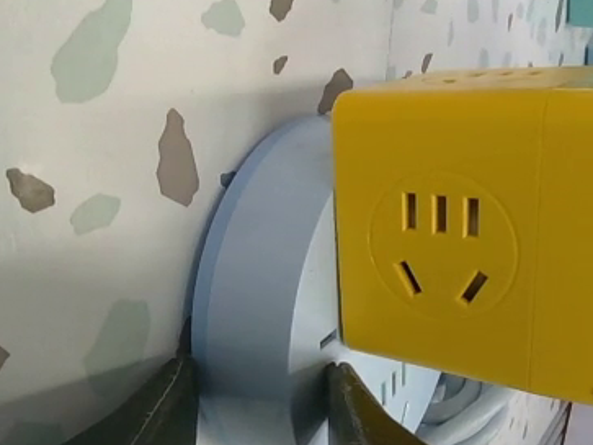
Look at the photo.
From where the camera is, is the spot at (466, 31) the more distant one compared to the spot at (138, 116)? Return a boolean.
True
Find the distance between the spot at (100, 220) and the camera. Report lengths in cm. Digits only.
12.3
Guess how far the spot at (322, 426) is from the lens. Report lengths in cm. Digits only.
14.9
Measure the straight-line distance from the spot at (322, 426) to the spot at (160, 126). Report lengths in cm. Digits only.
7.8
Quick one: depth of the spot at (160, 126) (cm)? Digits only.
13.2
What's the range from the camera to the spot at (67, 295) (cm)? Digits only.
11.9
